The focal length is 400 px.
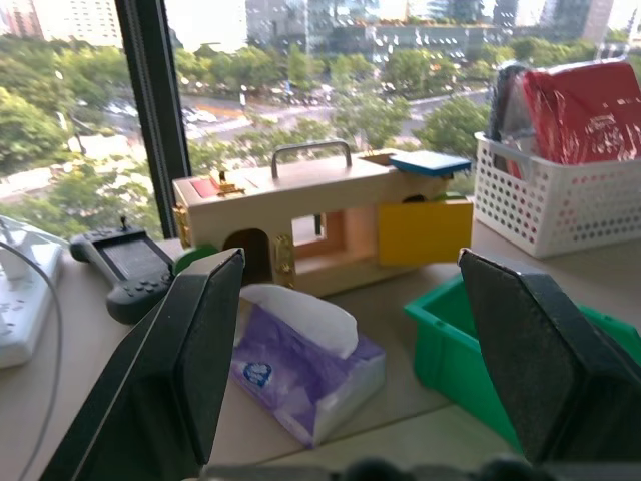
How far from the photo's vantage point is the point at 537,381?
2.77 inches

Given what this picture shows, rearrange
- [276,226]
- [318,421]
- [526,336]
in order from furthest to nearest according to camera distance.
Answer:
1. [276,226]
2. [318,421]
3. [526,336]

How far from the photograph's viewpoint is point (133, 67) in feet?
2.265

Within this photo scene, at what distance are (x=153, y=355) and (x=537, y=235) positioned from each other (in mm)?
572

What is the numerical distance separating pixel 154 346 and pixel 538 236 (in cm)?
57.1

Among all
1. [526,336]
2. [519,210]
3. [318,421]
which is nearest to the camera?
[526,336]

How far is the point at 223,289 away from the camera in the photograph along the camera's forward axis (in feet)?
0.278

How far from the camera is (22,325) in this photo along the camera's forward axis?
15.63 inches

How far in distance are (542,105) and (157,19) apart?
0.614 metres

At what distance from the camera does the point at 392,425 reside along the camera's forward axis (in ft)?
1.005

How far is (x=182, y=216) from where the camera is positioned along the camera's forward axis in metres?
0.381

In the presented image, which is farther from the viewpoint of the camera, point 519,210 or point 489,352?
point 519,210

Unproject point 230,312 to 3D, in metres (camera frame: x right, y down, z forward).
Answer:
(-0.020, 0.016, 0.090)

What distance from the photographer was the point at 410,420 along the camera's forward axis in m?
0.309

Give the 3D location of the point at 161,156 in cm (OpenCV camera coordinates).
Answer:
(-32.0, -17.1, 79.5)

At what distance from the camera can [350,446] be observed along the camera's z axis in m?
0.292

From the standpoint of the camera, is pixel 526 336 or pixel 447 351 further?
pixel 447 351

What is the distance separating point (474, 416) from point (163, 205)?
2.454ft

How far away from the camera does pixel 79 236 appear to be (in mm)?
554

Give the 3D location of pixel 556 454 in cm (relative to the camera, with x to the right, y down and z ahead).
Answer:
(4.0, 3.6, 6.6)

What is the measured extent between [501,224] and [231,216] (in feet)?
1.370

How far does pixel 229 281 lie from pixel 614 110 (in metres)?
0.614
